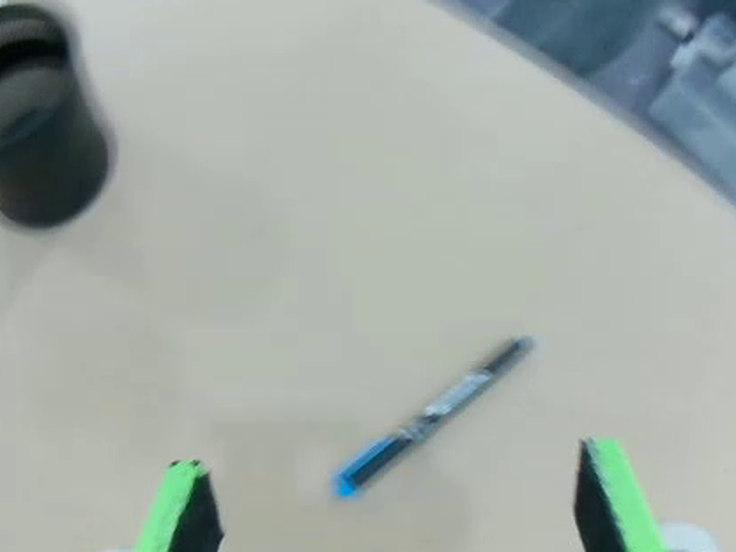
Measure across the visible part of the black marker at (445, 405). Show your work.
True span ≈ 13.9 cm
Endpoints: (334, 491), (532, 339)
Apparent span = √((532 − 334)² + (491 − 339)²) = 250 px
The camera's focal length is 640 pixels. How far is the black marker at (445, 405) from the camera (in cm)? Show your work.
Depth = focal length × true span / apparent span = 640 × 13.9 / 250 = 35.6 cm
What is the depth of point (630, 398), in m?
0.370
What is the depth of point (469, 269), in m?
0.365
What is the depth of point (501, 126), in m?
0.390
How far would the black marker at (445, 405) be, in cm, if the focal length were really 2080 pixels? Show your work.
Depth = focal length × true span / apparent span = 2080 × 13.9 / 250 = 115.6 cm
